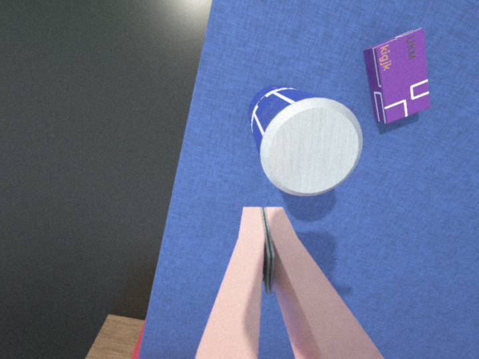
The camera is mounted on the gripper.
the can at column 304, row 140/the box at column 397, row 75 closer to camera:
can
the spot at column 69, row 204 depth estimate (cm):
123.5
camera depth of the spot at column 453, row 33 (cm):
21.7
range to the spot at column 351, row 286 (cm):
34.5
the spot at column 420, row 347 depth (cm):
40.5
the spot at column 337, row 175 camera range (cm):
12.6
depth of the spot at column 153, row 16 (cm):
90.9
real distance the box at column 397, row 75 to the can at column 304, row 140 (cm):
15.8
